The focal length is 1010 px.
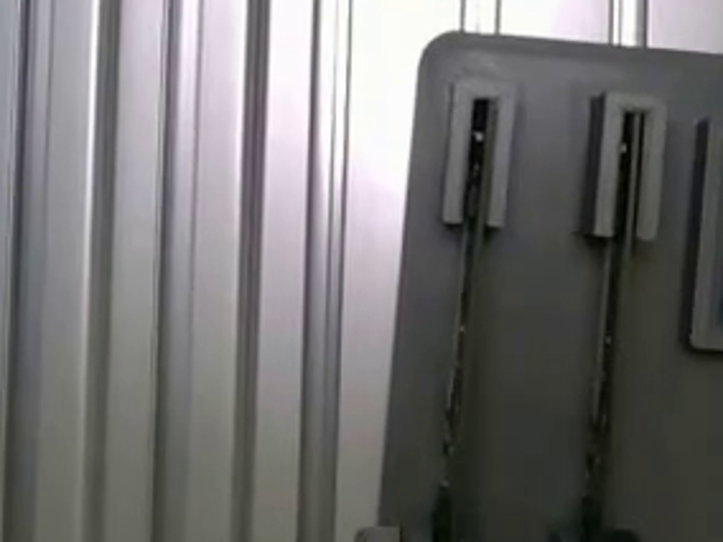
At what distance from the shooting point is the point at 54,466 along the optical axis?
0.28 metres

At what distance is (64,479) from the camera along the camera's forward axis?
0.28 metres

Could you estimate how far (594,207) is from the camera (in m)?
0.24

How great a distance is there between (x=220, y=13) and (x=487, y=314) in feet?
0.35

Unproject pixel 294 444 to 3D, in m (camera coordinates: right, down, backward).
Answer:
(-0.017, 0.045, -0.272)

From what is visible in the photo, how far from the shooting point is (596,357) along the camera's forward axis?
0.25 m

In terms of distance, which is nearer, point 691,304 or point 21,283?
point 691,304

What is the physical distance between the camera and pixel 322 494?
27.3 centimetres

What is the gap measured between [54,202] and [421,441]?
0.381 ft

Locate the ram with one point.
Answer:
[607,326]

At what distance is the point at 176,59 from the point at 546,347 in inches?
4.88

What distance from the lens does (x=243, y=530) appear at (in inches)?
10.84

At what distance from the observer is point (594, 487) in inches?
10.10

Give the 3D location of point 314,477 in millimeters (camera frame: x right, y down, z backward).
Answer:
(-12, 54, -274)

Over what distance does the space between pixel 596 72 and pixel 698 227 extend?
0.05 metres

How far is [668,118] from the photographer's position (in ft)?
0.83
